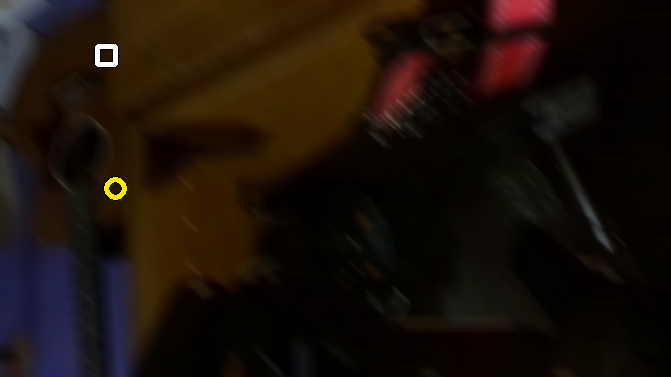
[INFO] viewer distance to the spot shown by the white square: 68.8 centimetres
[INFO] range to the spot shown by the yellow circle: 61.5 centimetres
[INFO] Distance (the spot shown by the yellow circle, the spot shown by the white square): 25.7 centimetres
